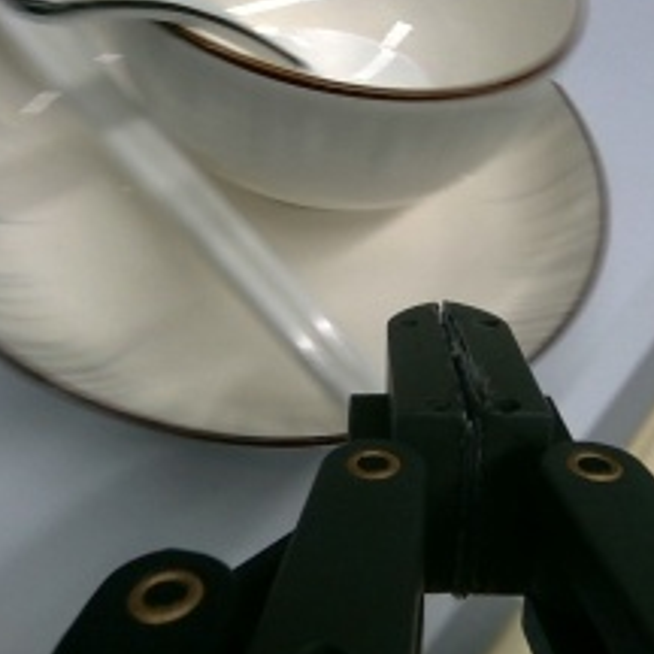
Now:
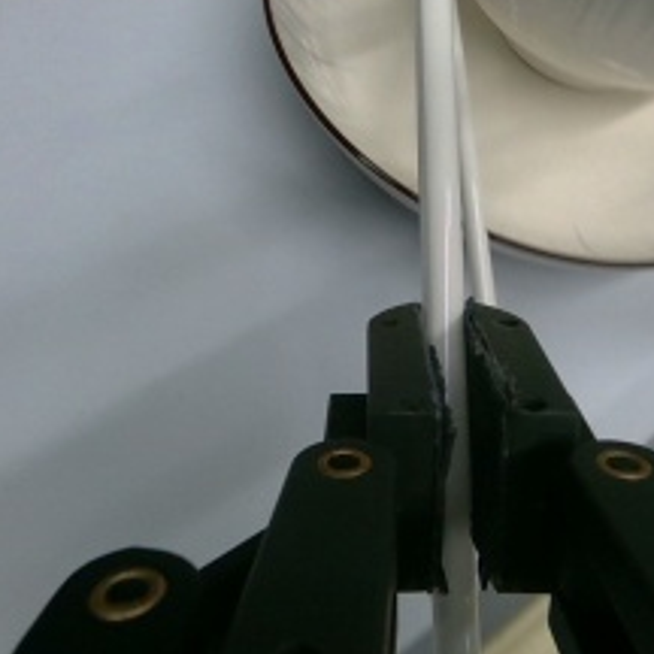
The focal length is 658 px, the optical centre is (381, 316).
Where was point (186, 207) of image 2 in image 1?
out of view
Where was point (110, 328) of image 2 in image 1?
out of view
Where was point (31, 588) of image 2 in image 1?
out of view
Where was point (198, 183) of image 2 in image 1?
out of view
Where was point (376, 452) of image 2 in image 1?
on the gripper
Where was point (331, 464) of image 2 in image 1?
on the gripper
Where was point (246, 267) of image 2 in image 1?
out of view
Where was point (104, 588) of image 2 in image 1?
on the gripper
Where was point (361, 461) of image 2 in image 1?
on the gripper
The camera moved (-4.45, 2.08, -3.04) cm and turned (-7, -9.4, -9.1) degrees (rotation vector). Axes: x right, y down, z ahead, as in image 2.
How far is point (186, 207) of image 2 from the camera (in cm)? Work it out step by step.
Match in image 1: out of view, so can't triangulate
Depth by eye ~ 18.5 cm
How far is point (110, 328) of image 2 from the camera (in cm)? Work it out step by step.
Match in image 1: out of view, so can't triangulate
Depth by eye ~ 16.8 cm
